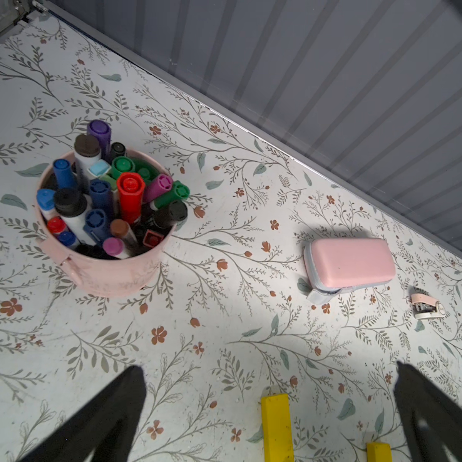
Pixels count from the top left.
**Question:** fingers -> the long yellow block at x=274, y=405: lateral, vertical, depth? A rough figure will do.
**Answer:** 1 cm right, then 20 cm down, then 11 cm forward

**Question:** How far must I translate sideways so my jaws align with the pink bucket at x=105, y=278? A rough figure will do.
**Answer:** 13 cm left

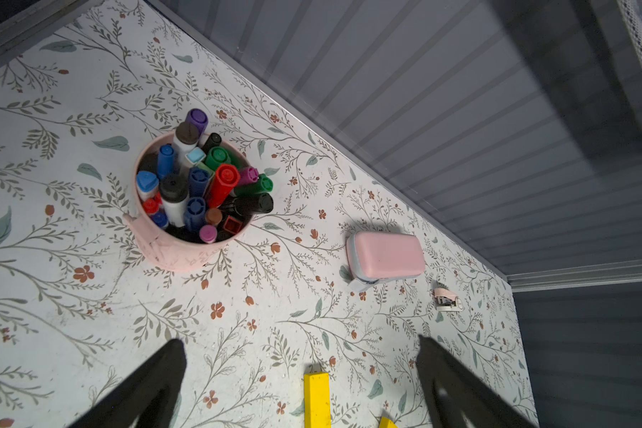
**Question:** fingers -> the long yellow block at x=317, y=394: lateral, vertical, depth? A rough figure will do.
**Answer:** 2 cm right, then 22 cm down, then 10 cm forward

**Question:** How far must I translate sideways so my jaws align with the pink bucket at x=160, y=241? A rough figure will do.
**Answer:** 10 cm left

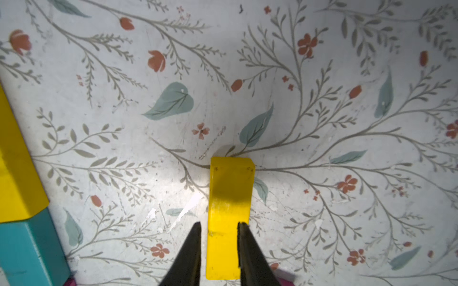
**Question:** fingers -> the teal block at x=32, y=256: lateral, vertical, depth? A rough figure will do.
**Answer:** 13 cm left, then 3 cm down, then 0 cm forward

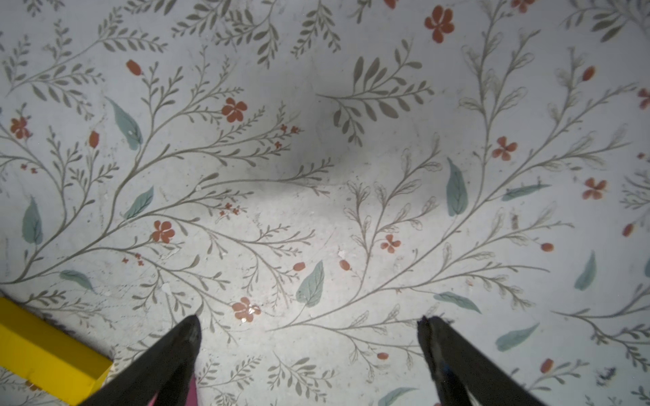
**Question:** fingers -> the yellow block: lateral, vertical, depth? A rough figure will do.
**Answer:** 17 cm left, then 8 cm down, then 2 cm forward

